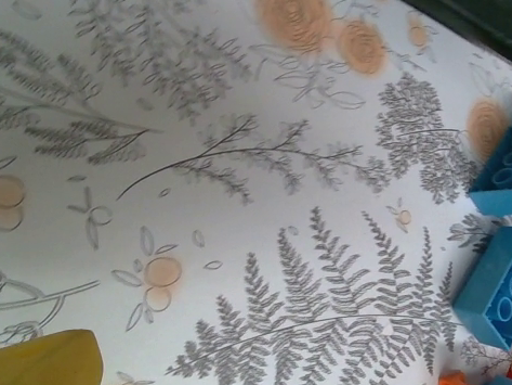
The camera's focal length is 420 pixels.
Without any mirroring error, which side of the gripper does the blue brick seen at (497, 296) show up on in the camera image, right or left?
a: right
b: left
a

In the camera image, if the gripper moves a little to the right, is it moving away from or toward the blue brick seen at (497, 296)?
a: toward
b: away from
a

